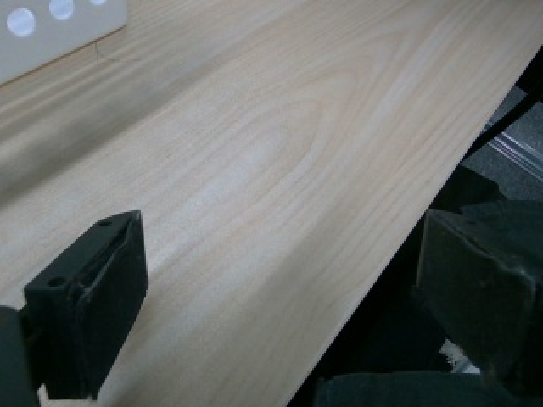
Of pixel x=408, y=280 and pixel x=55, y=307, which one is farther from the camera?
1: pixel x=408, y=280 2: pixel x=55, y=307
1
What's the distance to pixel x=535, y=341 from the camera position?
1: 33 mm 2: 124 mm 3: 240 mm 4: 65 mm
4
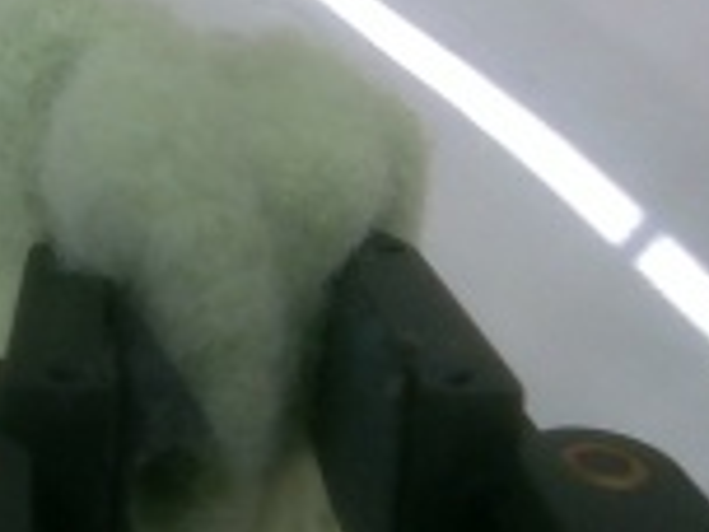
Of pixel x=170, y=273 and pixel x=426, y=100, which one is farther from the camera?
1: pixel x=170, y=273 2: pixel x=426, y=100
2
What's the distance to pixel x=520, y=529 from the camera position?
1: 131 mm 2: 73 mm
2
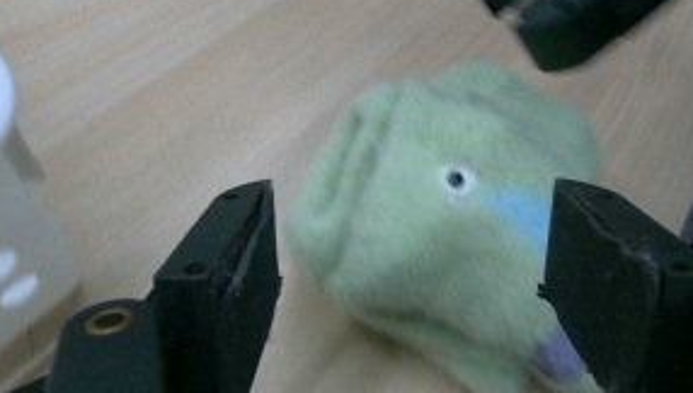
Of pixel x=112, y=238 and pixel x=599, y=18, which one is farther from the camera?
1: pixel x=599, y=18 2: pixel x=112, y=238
2
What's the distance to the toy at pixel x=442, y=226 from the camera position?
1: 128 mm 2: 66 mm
1
